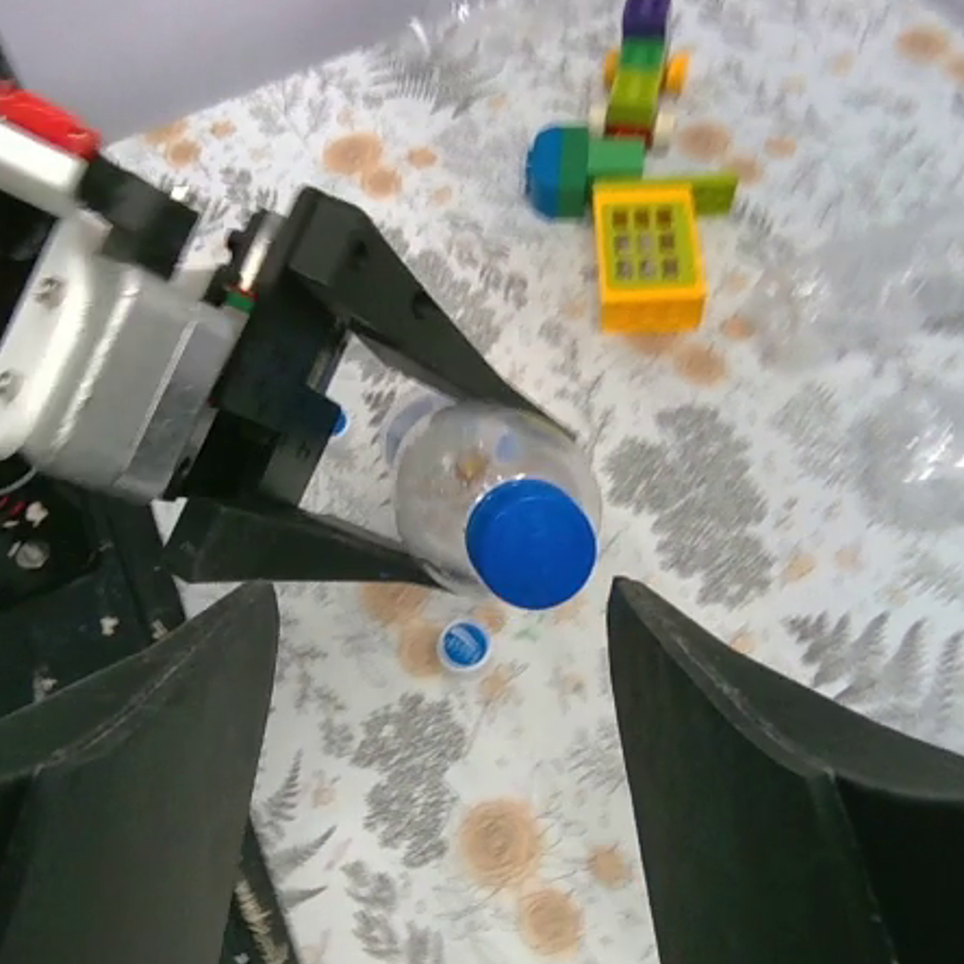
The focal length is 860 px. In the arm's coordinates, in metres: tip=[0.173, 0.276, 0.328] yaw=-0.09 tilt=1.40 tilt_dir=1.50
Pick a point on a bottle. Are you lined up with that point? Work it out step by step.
Bottle: pixel (500, 500)
Spot straight below the gripper: (509, 845)
Offset right in the image: about 0.009 m
Offset up in the image: about 0.043 m
Image right, in the arm's axes = (cos(yaw), sin(yaw)) = (cos(-0.09), sin(-0.09)) = (0.996, -0.090)
Image up, in the arm's axes = (-sin(yaw), cos(yaw)) = (0.090, 0.996)
Move = offset right * image right + offset up * image up = 0.009 * (0.996, -0.090) + 0.043 * (0.090, 0.996) = (0.013, 0.042) m
New position = tip + move = (0.173, 0.276) + (0.013, 0.042) = (0.186, 0.318) m
Length of the move = sqrt(0.013^2 + 0.042^2) = 0.044 m
Lined up (within 0.02 m)? 0.044 >= 0.02, so no
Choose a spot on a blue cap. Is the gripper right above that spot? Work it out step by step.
Blue cap: pixel (533, 546)
Spot straight below the gripper: (509, 845)
Offset right in the image: about 0.017 m
Offset up in the image: about 0.033 m
Image right, in the arm's axes = (cos(yaw), sin(yaw)) = (cos(-0.09), sin(-0.09)) = (0.996, -0.090)
Image up, in the arm's axes = (-sin(yaw), cos(yaw)) = (0.090, 0.996)
Move = offset right * image right + offset up * image up = 0.017 * (0.996, -0.090) + 0.033 * (0.090, 0.996) = (0.020, 0.031) m
New position = tip + move = (0.173, 0.276) + (0.020, 0.031) = (0.193, 0.307) m
Length of the move = sqrt(0.020^2 + 0.031^2) = 0.037 m
Lined up (within 0.02 m)? 0.037 >= 0.02, so no
